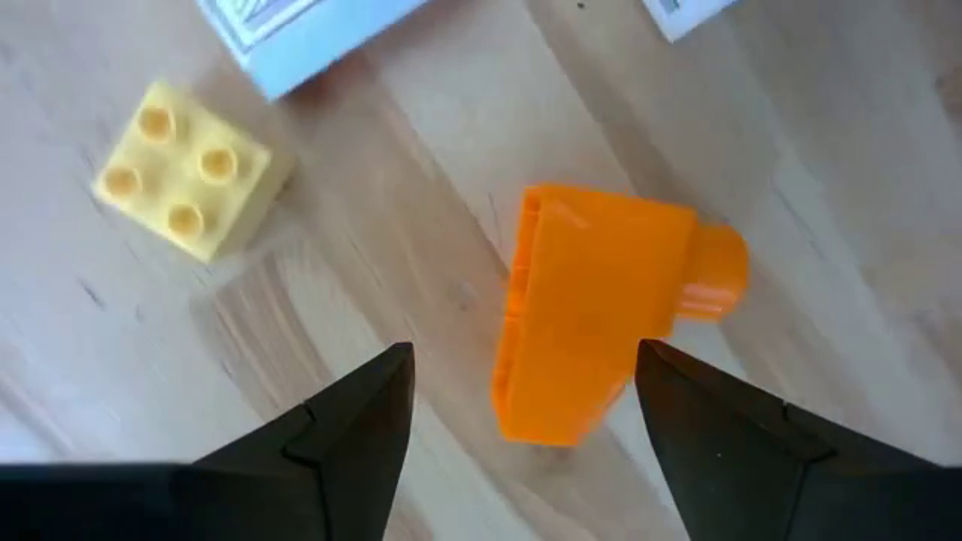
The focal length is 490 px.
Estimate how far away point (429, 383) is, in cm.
14.7
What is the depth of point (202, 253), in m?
0.117
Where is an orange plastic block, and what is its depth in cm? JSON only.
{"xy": [623, 268], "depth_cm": 11.0}
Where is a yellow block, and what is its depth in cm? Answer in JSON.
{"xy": [191, 178], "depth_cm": 11.4}
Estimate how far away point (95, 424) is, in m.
0.143
